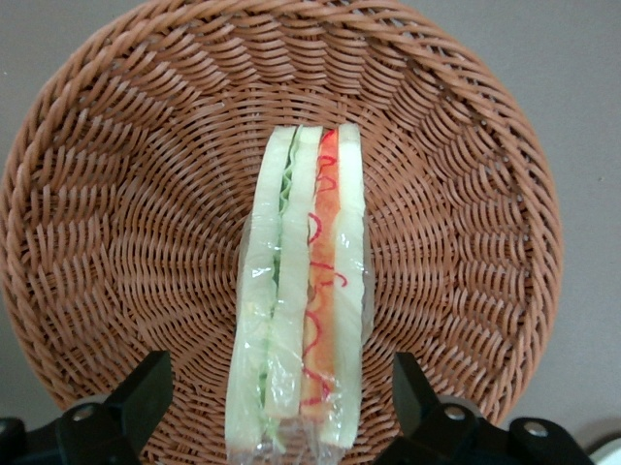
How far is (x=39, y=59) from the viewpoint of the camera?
22.5 cm

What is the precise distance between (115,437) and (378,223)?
0.173 m

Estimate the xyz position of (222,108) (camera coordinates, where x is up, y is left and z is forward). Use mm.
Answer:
(75, 52, 216)

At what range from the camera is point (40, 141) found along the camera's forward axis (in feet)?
0.597

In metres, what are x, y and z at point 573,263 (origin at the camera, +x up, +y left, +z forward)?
(-0.017, -0.172, 0.247)

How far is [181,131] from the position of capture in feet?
0.720

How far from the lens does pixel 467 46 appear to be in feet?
0.718

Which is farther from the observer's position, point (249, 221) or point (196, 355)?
point (196, 355)

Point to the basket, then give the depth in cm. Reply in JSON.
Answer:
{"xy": [125, 214], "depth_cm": 23.4}

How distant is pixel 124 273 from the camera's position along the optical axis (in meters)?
0.242

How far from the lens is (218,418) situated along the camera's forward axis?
0.255 metres

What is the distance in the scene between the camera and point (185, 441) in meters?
0.243

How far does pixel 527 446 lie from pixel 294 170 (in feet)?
0.445

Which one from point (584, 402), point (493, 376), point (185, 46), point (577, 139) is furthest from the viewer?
point (584, 402)

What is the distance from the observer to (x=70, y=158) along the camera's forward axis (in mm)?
197

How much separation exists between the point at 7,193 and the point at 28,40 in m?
0.102

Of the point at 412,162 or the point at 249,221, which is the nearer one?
the point at 249,221

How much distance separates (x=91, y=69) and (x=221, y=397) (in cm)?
21.2
